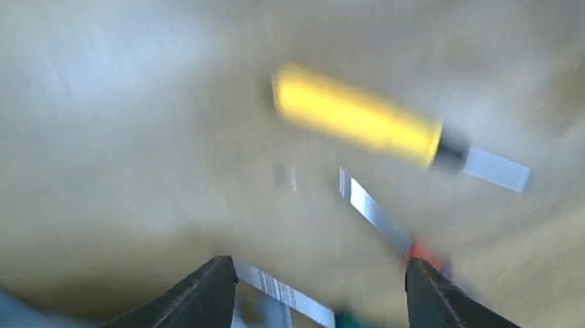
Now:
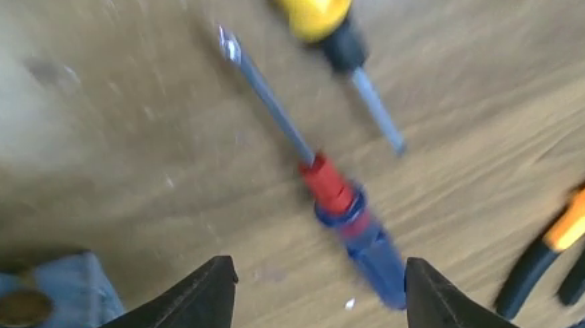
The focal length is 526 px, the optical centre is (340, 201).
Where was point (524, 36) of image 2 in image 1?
[573, 155]
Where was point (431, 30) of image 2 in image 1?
[505, 151]
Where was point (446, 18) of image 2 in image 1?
[514, 143]
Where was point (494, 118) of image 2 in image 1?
[562, 214]
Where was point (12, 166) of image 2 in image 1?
[255, 229]
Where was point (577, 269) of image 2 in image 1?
out of view
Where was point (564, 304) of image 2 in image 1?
out of view
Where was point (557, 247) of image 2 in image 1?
out of view
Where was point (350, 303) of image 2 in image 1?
out of view
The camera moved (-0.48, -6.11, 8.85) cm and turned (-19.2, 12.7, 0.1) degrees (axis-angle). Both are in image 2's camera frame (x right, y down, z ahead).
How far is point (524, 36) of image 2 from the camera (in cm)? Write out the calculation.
In image 1: (573, 155)
Lens distortion: small
Without the rotation = (573, 155) rotated by (19.2, -12.7, -0.1) degrees = (457, -26)
Shift in x = 457 − 524 = -67 px
Pixels from centre = 457 − 340 = 117 px
Depth = (focal length × move right − pixels from centre × move ahead) / shift = (526 × (-0.48) − 117 × 8.85) / (-67) = (-252.48 − 1035.45) / (-67) = -1287.93 / (-67) = 19.2 cm
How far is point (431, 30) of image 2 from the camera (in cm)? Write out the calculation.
In image 1: (505, 151)
Lens distortion: small
Without the rotation = (505, 151) rotated by (19.2, -12.7, -0.1) degrees = (391, -34)
Shift in y = -34 − 30 = -64 px
Pixels from centre = -34 − 201 = -235 px
Depth = (focal length × move down − pixels from centre × move ahead) / shift = (526 × (-6.11) − (-235) × 8.85) / (-64) = (-3213.86 − (-2079.75)) / (-64) = -1134.11 / (-64) = 17.7 cm
